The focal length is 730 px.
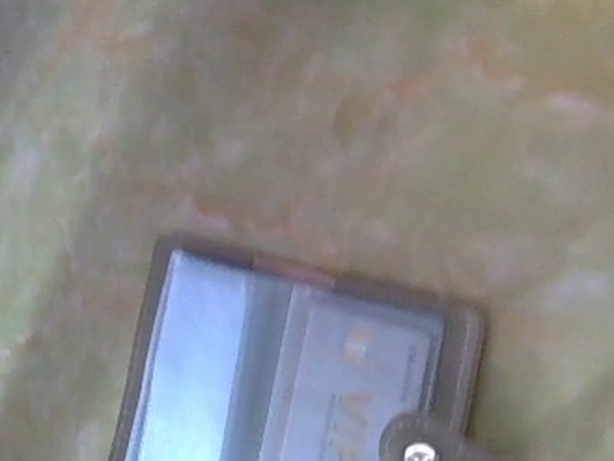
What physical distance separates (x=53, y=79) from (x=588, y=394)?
33.4 cm

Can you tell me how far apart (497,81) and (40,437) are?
282 millimetres

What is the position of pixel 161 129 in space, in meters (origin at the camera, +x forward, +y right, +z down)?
(0.339, -0.066, -0.047)

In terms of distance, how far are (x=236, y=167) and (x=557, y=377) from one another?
0.513 feet

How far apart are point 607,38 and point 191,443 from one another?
20.4cm

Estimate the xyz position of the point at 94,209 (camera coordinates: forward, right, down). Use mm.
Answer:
(366, -104, -10)

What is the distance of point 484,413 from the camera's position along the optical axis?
213mm

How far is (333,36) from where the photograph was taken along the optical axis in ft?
0.90

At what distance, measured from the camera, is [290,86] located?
28.6cm

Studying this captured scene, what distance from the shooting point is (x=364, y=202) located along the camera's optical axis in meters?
0.25

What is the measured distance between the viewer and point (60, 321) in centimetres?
37.2

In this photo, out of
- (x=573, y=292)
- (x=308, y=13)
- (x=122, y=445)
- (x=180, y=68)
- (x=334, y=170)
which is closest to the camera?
(x=573, y=292)

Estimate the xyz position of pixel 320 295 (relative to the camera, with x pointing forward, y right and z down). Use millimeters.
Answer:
(251, 5, 22)

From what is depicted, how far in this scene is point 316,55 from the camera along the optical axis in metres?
0.28

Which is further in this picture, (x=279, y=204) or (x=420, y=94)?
(x=279, y=204)

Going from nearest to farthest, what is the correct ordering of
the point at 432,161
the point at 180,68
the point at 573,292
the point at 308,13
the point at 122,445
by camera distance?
the point at 573,292
the point at 432,161
the point at 308,13
the point at 122,445
the point at 180,68

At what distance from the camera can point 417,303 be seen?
232 millimetres

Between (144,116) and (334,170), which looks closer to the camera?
(334,170)

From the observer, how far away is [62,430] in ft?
1.17

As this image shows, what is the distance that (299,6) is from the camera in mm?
289

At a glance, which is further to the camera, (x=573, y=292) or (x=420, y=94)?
(x=420, y=94)

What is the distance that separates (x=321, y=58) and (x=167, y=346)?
5.13 inches

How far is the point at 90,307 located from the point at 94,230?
0.04 metres
